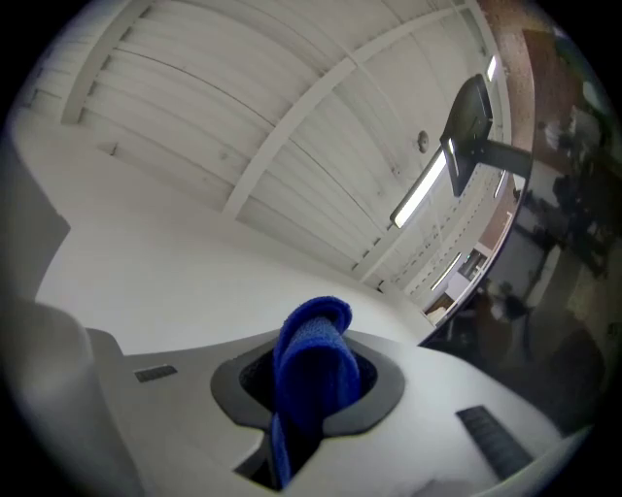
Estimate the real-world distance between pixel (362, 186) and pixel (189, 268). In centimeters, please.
roughly 148.0 centimeters

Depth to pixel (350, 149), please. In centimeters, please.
roughly 110.4 centimeters

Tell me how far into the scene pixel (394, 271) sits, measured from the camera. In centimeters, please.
roughly 255.5 centimeters

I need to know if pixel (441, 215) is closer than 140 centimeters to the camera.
nope

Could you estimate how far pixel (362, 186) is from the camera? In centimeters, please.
roughly 135.2 centimeters

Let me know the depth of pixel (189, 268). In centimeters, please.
roughly 40.6 centimeters

